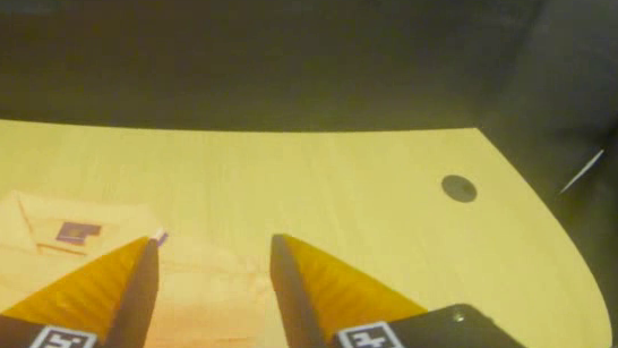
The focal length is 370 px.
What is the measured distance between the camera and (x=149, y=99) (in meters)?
0.400

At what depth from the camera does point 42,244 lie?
0.260m

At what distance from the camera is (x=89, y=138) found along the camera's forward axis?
39.3 centimetres

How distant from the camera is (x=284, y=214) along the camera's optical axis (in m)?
0.386

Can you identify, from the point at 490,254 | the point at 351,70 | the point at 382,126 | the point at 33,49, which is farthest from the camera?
the point at 382,126

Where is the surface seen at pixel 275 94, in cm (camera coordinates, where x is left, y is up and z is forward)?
(4.1, 11.2, 44.3)

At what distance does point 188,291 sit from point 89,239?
10.5 centimetres

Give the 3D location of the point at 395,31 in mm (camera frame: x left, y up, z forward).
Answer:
(-117, 191, 413)

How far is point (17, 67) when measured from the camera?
1.022 ft

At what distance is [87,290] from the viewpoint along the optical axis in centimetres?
9.8

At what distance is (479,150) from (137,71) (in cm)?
52.9

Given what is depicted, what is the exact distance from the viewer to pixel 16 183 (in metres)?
0.304

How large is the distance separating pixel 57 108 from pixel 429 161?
51.8 cm

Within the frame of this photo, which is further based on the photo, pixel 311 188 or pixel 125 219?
pixel 311 188

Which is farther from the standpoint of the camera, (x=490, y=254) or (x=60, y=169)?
(x=490, y=254)

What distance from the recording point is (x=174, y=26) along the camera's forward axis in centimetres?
33.5

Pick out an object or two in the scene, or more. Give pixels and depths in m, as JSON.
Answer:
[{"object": "orange polo shirt", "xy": [188, 344], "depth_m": 0.248}]

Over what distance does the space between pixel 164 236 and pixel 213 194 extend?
8.4 cm
